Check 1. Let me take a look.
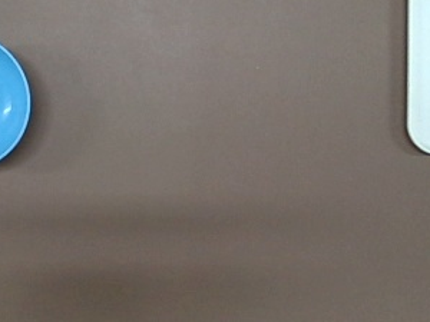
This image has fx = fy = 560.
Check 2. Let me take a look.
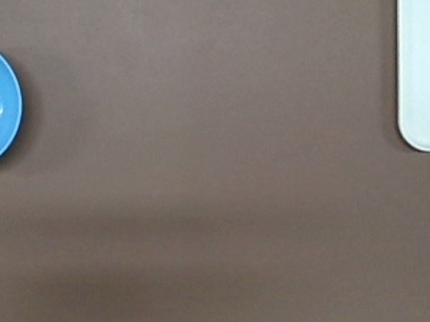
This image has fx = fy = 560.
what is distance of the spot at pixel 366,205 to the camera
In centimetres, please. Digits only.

62.8

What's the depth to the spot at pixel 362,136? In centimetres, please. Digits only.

62.0

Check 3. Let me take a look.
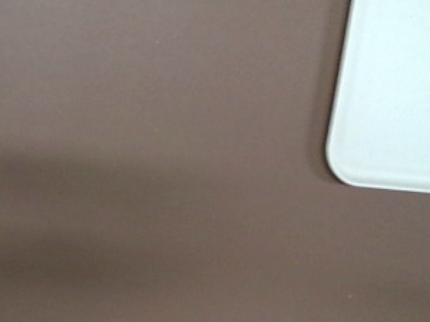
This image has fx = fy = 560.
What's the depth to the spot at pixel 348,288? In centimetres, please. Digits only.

52.7

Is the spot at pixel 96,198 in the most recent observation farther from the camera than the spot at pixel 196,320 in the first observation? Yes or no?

no

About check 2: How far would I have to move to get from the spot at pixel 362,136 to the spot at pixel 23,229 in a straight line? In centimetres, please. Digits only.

37.7

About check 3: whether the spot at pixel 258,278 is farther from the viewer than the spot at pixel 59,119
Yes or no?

yes

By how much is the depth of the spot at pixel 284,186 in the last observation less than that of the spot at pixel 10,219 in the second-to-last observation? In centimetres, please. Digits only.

8.9

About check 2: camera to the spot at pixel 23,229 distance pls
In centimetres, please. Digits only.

58.2

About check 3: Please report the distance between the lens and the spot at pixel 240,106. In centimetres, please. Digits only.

46.5

